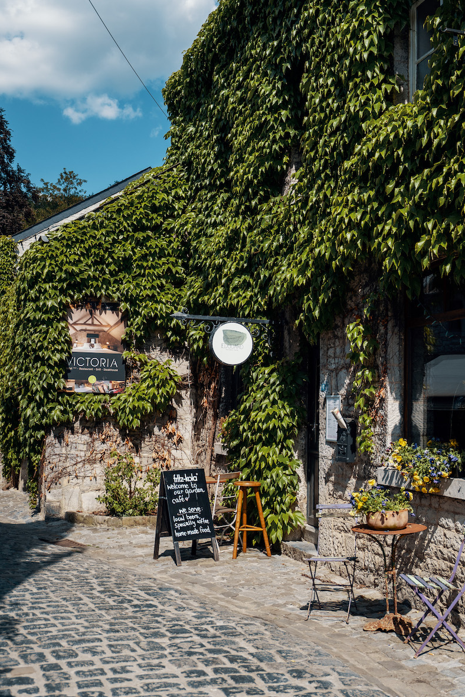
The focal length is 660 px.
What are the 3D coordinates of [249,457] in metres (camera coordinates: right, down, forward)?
(0.22, 1.41, 8.65)

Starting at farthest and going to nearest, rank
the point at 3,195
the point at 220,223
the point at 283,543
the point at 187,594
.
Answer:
the point at 3,195 > the point at 220,223 > the point at 283,543 > the point at 187,594

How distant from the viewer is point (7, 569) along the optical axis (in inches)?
283

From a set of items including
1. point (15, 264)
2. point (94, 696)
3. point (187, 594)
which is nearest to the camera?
point (94, 696)

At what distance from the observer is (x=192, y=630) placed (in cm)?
525

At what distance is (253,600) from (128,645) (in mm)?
1786

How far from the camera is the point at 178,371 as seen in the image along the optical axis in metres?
11.7

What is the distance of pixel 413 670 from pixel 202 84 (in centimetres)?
967

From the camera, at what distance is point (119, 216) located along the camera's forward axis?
451 inches

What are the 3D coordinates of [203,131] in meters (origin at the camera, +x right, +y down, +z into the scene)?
(-0.49, -3.68, 11.01)

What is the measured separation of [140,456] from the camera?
37.5 ft

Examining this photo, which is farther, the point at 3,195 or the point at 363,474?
the point at 3,195

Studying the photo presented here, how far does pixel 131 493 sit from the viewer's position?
36.0 feet

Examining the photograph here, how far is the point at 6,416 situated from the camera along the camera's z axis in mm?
15025

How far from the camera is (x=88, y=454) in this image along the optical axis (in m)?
11.1

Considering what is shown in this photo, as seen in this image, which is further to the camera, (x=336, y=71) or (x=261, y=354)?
(x=261, y=354)

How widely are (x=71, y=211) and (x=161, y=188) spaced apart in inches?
176

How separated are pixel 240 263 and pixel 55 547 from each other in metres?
4.58

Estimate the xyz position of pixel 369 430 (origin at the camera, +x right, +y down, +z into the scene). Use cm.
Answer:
(138, 83, 675)

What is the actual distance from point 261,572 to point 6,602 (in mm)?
2780

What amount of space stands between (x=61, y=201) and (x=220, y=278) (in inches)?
1364

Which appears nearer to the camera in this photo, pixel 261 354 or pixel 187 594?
pixel 187 594

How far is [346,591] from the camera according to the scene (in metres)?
6.65
